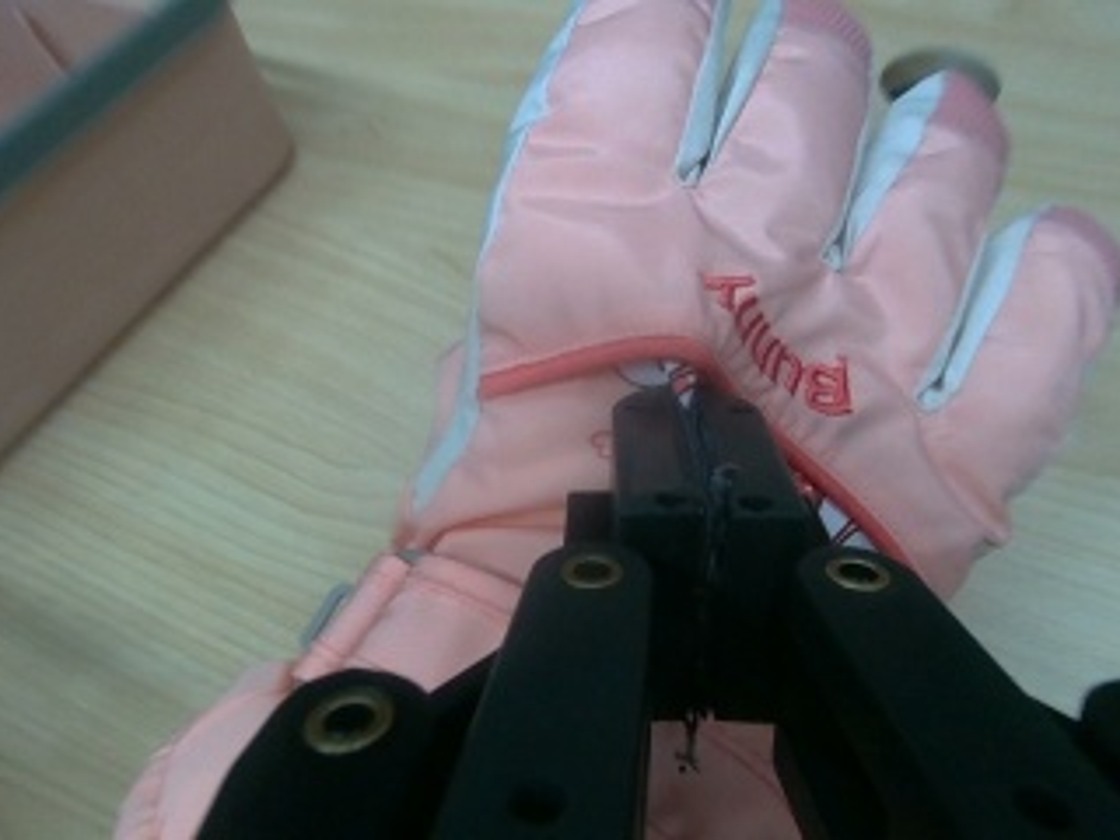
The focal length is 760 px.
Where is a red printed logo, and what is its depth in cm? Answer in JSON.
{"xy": [813, 379], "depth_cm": 13.1}
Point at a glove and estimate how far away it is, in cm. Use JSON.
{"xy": [736, 246], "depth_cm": 12.9}
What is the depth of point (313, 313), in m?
0.300
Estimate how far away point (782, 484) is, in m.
0.084
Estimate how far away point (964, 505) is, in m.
0.128
